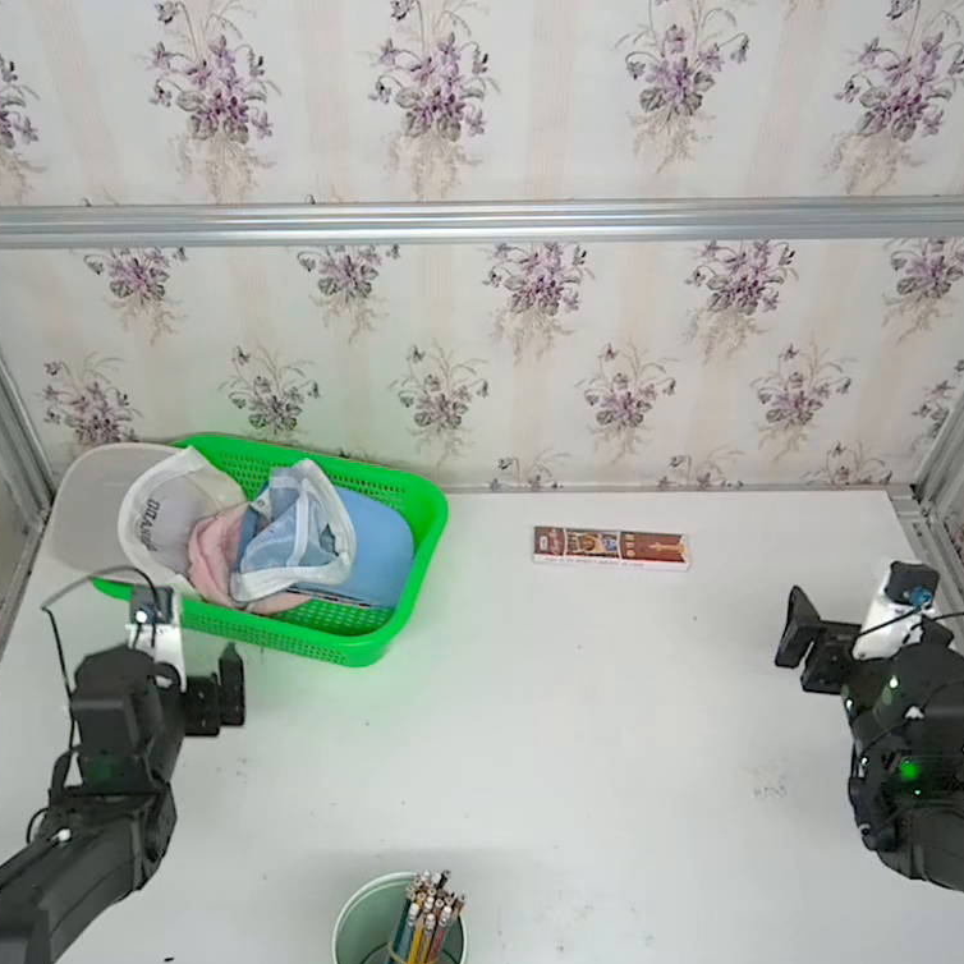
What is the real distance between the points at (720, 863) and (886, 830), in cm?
25.2
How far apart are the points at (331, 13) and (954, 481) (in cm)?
94.4
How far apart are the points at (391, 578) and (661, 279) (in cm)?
45.7
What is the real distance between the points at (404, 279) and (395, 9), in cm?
27.2
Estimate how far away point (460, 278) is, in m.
1.05
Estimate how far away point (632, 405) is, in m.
1.19
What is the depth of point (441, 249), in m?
1.02
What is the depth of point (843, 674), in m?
0.80
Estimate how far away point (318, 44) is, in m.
0.86
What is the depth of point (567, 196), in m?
0.99
